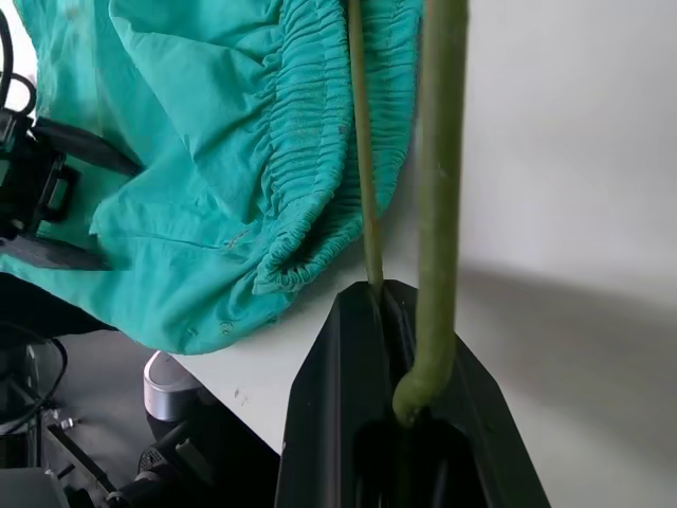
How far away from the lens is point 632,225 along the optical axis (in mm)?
98

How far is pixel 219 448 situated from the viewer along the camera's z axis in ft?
1.16

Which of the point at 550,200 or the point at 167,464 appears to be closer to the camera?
the point at 550,200

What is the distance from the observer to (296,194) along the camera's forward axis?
0.13m

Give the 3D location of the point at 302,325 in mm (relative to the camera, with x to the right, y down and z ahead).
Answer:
(-13, 29, 167)

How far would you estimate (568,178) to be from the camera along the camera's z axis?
0.10m

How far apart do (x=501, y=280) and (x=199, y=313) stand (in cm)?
12.4

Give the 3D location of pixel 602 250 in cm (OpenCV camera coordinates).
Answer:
(6.6, -0.1, 10.1)

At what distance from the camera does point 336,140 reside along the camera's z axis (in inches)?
4.74

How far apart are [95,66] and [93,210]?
8.1 cm

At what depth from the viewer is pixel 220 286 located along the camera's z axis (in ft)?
0.55

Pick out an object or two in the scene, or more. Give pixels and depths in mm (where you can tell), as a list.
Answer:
- waistband (317, 160): 125 mm
- wire (436, 212)

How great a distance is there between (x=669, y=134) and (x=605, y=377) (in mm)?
59

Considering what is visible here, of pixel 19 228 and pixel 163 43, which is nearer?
pixel 163 43

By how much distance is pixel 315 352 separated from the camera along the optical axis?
71mm

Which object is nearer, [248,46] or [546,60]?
[546,60]

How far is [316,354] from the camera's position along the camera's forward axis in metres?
0.07

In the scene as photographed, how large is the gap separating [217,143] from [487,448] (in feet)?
0.42
